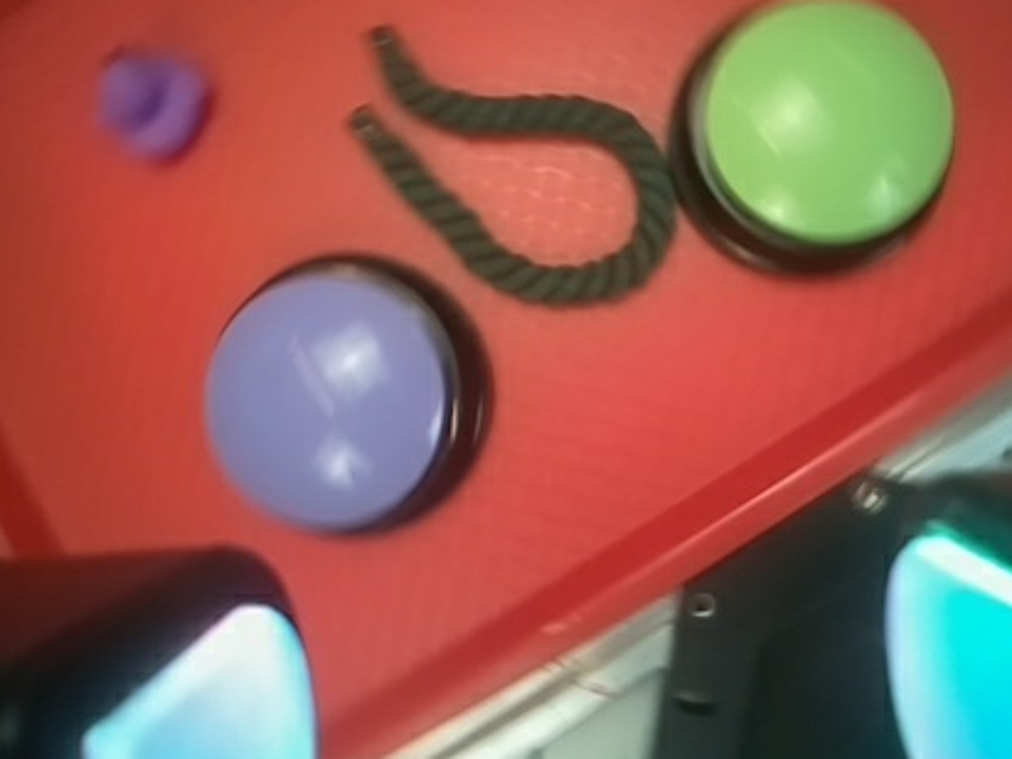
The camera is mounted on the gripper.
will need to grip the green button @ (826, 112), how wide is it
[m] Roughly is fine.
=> 0.07 metres.
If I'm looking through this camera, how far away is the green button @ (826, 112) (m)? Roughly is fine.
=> 0.23 metres.
